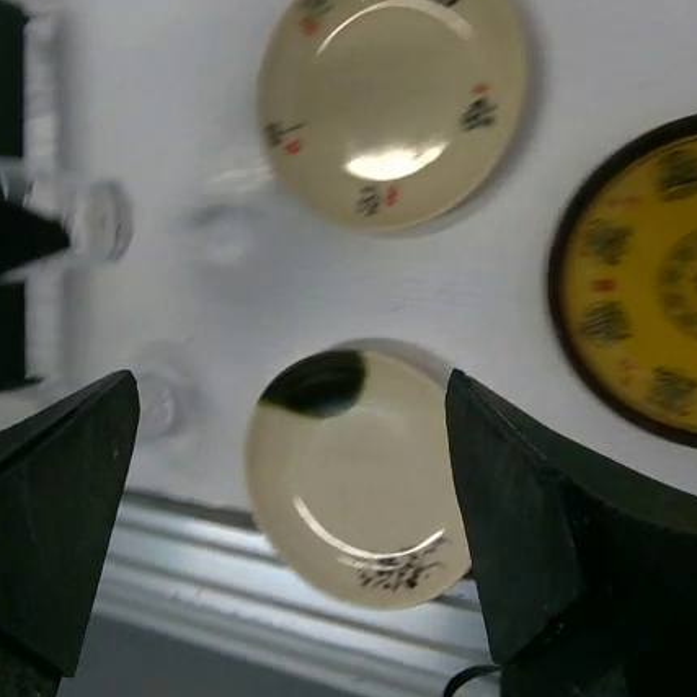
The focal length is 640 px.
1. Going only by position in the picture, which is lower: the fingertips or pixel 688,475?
Pixel 688,475.
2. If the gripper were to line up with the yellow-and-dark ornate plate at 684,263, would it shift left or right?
Right.
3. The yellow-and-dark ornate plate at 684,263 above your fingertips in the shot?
Yes.
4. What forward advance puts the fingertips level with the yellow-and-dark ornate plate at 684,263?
~5.0 in.
